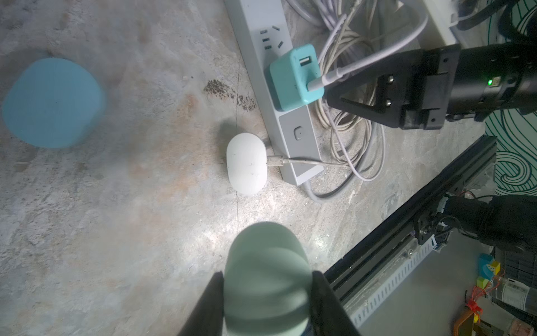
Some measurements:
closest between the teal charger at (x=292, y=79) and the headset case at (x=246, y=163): The teal charger.
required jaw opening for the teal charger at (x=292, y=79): 1.6 inches.
